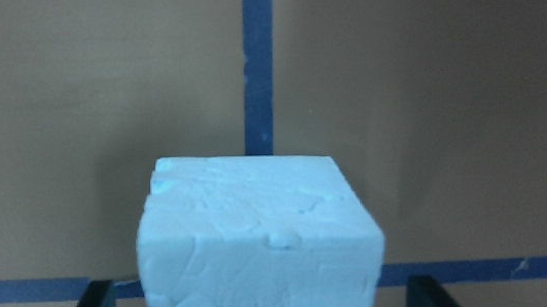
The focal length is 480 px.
Measured at the fingertips, my distance to the block @ (260,248) is 0.055 m.
